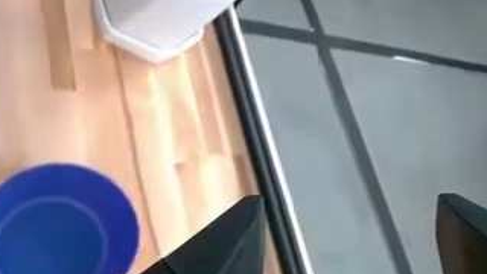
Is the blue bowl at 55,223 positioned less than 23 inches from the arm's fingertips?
yes
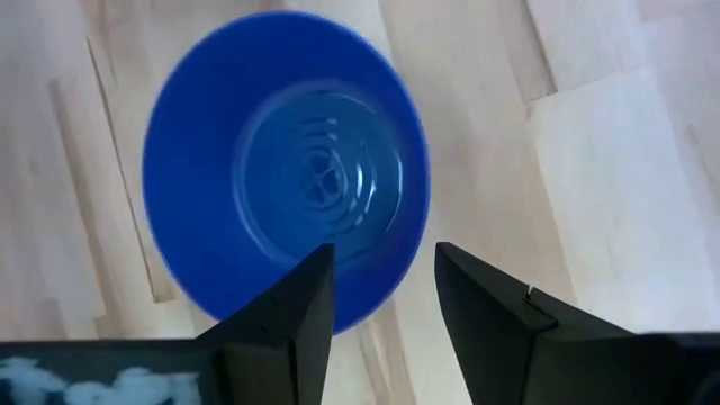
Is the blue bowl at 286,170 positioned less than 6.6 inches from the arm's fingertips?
yes
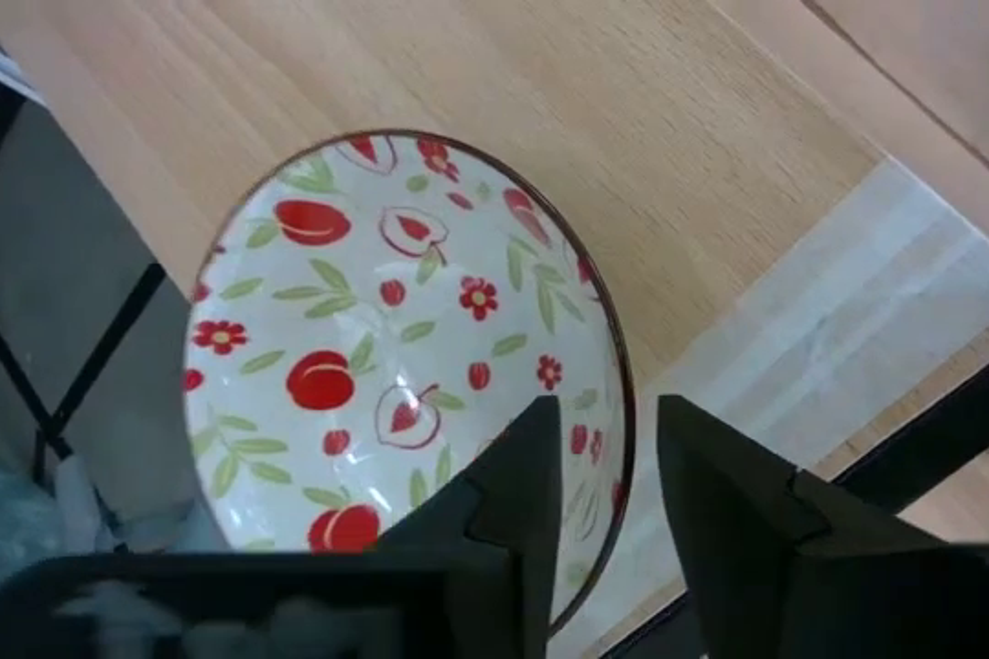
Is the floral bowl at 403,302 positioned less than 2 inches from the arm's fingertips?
no
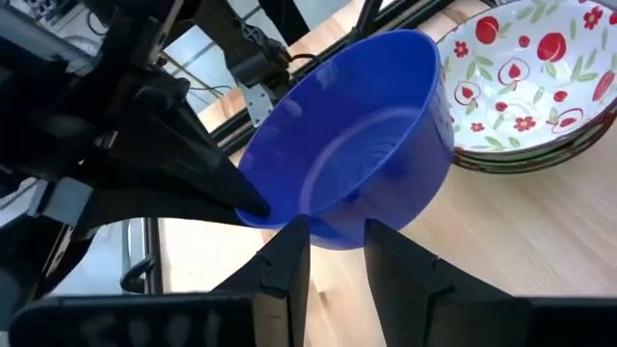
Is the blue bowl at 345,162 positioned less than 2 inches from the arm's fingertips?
no
